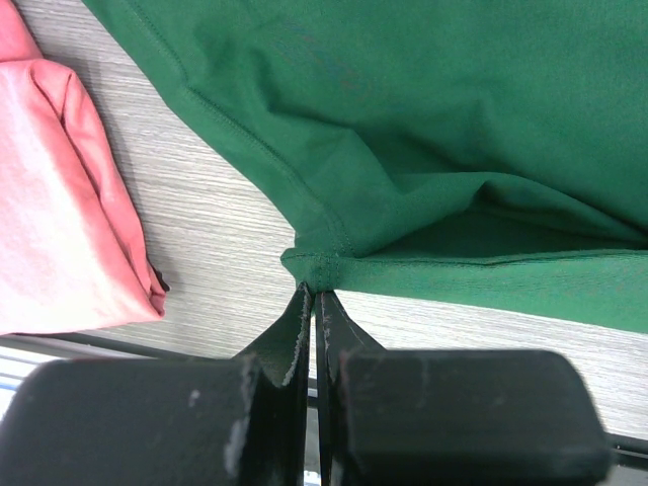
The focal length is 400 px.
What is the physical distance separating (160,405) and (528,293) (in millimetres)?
205

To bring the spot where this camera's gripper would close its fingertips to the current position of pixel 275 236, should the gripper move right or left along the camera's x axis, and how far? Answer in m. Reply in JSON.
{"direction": "left", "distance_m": 0.029}

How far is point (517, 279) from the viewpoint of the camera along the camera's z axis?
0.194 meters

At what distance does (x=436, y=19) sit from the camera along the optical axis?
186 millimetres

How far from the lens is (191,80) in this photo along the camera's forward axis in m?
0.209

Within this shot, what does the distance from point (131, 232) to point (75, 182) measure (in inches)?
1.84

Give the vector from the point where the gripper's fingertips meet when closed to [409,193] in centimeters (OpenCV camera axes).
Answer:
(4.9, -4.6, 6.4)

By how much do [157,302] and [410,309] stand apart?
0.601ft

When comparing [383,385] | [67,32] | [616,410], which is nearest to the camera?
[383,385]

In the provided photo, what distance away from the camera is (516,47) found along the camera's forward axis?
19.0cm

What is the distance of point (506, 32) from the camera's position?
18.7 cm

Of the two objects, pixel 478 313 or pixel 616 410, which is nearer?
pixel 478 313

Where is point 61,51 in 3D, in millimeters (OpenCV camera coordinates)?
(-146, -107, 217)

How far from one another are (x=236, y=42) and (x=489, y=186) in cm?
15.4

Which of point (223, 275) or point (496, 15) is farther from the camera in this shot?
point (223, 275)

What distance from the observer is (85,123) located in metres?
0.222

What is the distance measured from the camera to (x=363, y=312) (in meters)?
0.290

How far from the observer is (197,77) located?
0.681 feet

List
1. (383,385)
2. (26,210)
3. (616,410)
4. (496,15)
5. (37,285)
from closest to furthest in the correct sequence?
(383,385) → (496,15) → (26,210) → (37,285) → (616,410)

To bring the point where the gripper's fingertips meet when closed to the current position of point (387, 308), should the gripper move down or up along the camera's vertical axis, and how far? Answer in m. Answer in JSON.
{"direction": "down", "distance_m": 0.027}

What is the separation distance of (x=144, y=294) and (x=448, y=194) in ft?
0.685

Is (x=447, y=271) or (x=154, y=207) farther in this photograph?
(x=154, y=207)

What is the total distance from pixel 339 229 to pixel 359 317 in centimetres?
9.9

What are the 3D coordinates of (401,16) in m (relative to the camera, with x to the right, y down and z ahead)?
(0.036, -0.109, 0.187)

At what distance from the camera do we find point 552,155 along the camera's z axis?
215mm

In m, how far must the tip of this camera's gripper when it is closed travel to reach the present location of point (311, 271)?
0.009

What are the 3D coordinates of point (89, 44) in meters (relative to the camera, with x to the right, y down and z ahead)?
(-0.128, -0.109, 0.213)
